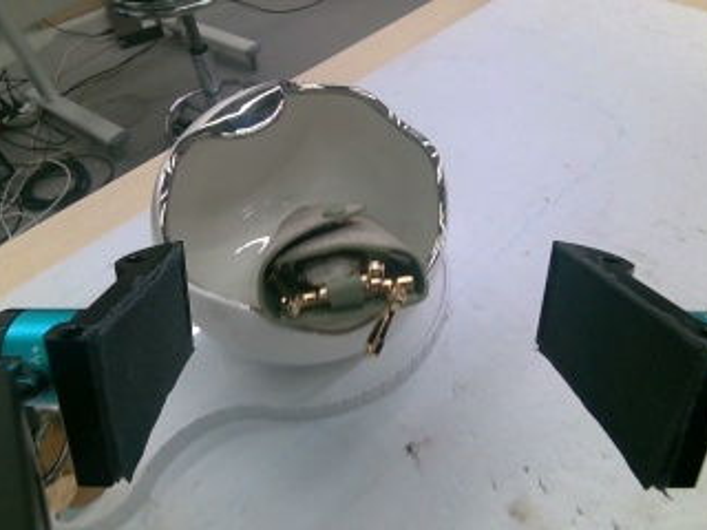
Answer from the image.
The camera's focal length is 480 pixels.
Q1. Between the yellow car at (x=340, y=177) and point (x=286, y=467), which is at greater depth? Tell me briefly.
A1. No yellow car in view, so I can't say.

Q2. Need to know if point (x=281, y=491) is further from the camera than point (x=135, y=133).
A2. no

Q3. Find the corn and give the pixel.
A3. I don't see the corn anywhere in the frame.

